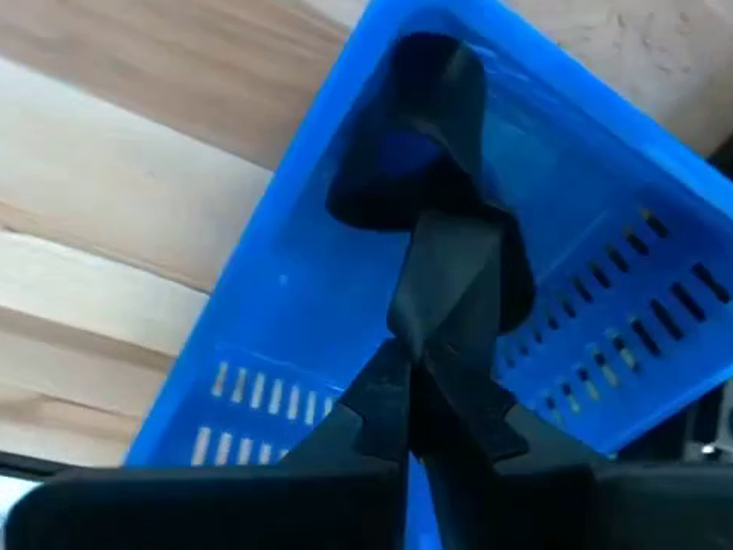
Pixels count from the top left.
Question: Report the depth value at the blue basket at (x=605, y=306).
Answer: Estimated at 6 inches.

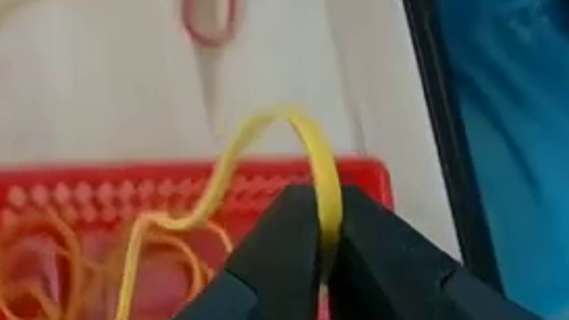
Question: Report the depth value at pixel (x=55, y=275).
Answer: Estimated at 9 inches.

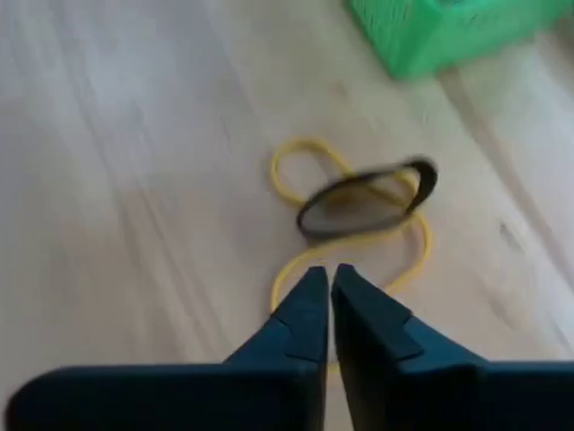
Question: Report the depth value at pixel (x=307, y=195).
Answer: Estimated at 6 inches.

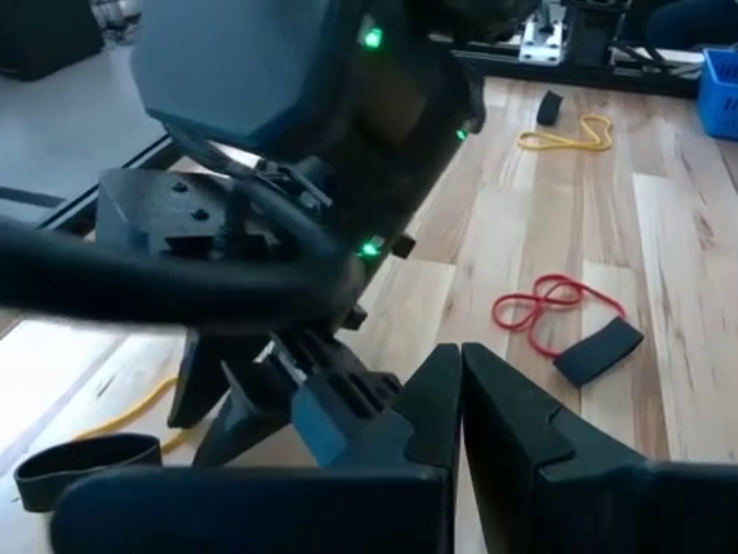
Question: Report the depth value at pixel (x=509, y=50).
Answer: Estimated at 25 inches.

